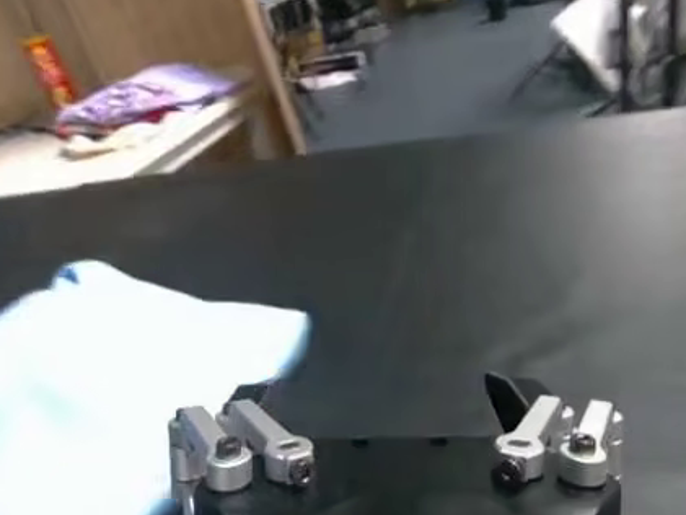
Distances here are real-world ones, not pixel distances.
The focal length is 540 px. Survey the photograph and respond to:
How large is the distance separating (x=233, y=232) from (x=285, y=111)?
647 mm

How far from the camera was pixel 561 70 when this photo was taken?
132.01 inches

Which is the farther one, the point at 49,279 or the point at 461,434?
the point at 49,279

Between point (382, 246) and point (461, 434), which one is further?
point (382, 246)

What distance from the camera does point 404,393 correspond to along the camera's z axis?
28.7 centimetres

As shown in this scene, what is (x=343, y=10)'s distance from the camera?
5.604 m

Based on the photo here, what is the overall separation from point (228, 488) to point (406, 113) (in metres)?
3.465

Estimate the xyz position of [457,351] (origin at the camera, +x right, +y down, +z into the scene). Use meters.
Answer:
(0.065, 0.053, 0.302)

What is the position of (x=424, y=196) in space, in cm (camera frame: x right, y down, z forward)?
(7.3, -5.5, 47.8)

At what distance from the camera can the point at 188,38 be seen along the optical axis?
1477 mm

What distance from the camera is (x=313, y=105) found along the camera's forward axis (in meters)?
4.074

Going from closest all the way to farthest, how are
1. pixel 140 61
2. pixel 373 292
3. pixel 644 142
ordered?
pixel 373 292, pixel 644 142, pixel 140 61

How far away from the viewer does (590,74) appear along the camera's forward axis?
309.1 cm

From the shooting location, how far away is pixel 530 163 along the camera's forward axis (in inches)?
18.66

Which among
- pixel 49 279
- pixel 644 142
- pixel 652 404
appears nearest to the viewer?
pixel 652 404

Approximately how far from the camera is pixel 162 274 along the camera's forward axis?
1.600 feet

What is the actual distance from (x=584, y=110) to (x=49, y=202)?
2.614m

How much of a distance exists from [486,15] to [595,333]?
5.940 metres

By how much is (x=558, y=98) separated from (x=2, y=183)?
2769 mm

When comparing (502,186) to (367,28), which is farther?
(367,28)

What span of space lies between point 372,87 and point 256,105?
3.154 m

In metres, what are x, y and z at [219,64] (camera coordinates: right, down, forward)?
(-0.342, -0.535, 1.500)

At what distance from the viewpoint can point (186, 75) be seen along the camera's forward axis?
110.1 cm
